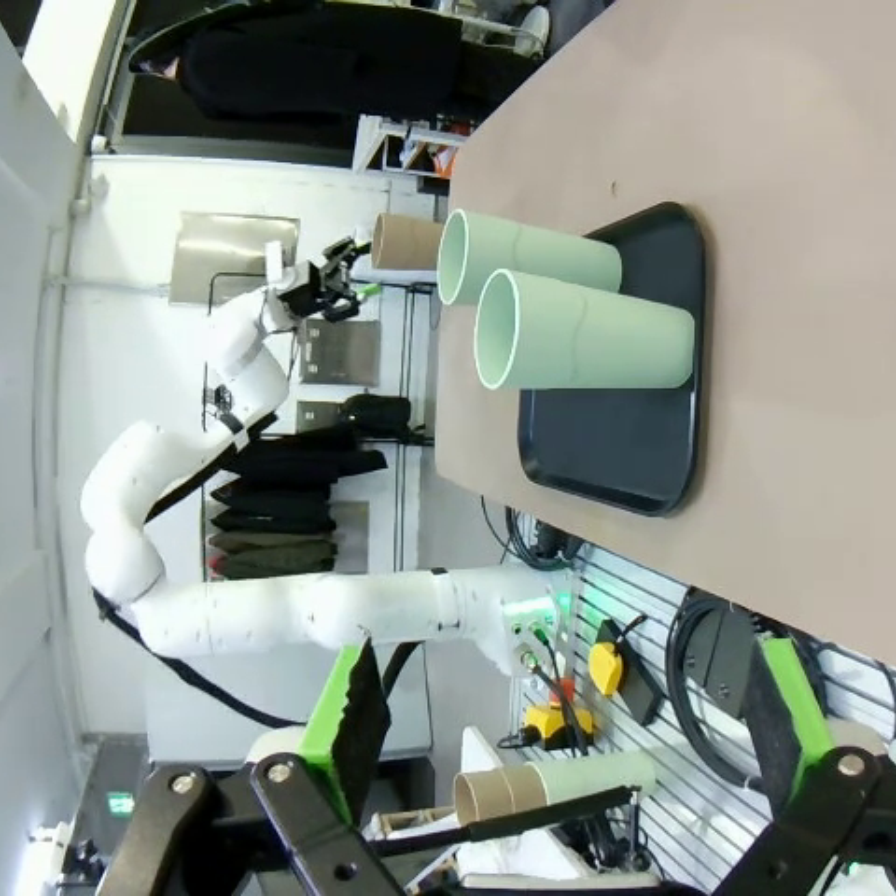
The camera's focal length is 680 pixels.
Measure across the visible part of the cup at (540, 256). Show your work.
Real size ≈ 17.1 cm
Endpoints: (437, 256), (618, 256)
Size in pixels = 618 - 437 = 181 px
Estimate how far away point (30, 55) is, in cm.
257.5
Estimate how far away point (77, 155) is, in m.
3.090
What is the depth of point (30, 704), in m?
2.802
